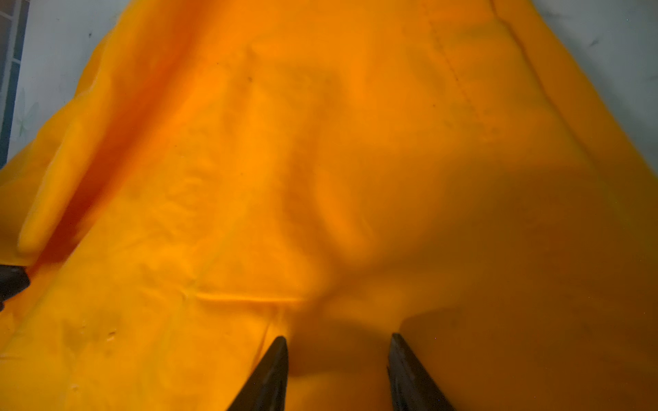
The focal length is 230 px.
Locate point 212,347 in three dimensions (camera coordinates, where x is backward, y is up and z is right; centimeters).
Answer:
(-10.6, -5.8, -5.5)

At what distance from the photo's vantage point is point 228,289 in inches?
4.18

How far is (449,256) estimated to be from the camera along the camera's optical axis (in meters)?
0.086

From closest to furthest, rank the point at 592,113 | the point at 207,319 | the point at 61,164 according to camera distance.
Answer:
the point at 592,113 → the point at 207,319 → the point at 61,164

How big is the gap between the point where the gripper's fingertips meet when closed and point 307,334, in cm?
1.1

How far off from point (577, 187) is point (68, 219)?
0.256 meters

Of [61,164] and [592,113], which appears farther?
[61,164]

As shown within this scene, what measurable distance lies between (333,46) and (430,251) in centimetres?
10.1

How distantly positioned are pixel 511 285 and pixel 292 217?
0.085 m

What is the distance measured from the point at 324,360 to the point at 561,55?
13.9 cm

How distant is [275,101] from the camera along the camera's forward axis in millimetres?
115

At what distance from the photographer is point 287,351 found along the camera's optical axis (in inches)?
3.69

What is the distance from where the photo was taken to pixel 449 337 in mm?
84

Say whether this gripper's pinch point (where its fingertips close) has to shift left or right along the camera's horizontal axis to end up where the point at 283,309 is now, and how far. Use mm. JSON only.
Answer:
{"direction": "left", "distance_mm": 21}

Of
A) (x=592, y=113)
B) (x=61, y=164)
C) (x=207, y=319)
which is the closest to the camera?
(x=592, y=113)

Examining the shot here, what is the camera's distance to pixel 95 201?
5.57 inches

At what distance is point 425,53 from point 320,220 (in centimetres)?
8.2

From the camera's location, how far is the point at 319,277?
9.8 centimetres

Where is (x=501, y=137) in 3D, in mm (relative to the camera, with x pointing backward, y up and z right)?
(-89, 27, 65)

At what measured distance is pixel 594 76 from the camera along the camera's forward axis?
8.1 centimetres

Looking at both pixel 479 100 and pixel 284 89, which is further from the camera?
pixel 284 89

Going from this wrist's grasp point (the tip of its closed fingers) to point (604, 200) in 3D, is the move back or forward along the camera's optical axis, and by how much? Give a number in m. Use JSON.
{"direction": "back", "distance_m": 0.018}

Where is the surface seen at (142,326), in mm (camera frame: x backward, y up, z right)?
(-120, -55, -99)

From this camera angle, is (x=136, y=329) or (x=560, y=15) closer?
(x=560, y=15)

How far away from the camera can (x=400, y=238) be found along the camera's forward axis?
0.307 ft

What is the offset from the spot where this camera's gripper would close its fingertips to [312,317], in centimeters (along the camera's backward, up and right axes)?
(-0.4, 0.9, -0.8)

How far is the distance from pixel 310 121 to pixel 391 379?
0.106m
